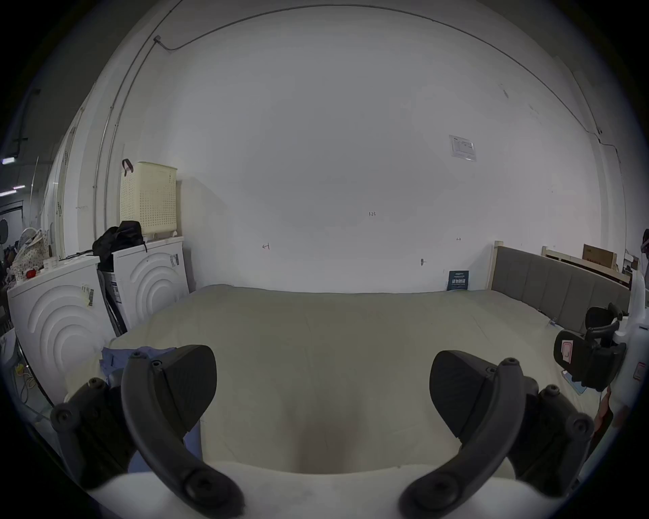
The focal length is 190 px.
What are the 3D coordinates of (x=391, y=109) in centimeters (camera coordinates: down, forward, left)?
(-95.0, 91.7, -41.8)

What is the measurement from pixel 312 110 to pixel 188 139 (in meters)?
0.95

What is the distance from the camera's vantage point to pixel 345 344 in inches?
23.92

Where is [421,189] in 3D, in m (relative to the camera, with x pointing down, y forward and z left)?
(-0.433, 1.018, -0.584)

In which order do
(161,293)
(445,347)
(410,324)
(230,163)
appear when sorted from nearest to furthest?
(445,347), (410,324), (161,293), (230,163)

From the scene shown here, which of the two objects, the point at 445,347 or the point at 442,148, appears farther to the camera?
the point at 442,148

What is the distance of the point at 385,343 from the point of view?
0.60 m

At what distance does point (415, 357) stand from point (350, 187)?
0.91 m

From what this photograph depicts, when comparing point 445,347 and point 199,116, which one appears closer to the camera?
point 445,347

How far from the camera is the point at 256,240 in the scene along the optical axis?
1136 mm

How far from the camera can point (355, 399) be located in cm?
37.6

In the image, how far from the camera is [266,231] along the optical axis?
3.678 ft

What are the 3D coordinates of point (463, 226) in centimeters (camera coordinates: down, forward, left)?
(-22.2, 104.2, -91.5)

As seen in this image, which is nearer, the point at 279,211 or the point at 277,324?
the point at 277,324

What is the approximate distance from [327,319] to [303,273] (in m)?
0.43

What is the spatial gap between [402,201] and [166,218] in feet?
4.93

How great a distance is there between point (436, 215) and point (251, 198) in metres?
1.14

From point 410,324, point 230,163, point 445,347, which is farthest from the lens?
point 230,163

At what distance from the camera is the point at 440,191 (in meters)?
1.01

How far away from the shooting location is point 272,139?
1.00 m

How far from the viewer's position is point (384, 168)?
1.01 m

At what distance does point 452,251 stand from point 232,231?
4.722 ft

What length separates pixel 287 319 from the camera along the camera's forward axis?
777mm
